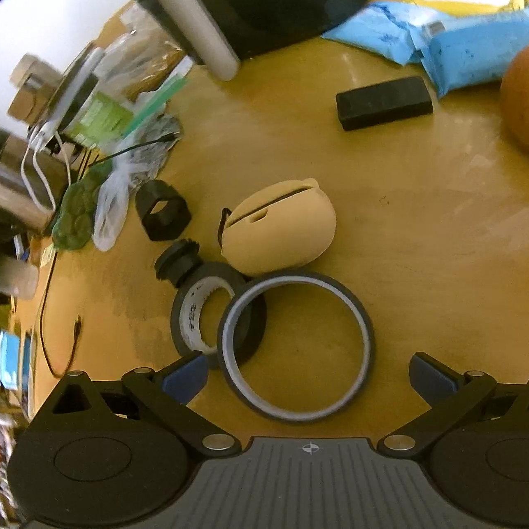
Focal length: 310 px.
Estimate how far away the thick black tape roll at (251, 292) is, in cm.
16.9
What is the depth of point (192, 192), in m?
0.26
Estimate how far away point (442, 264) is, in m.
0.16
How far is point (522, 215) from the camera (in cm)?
14.6
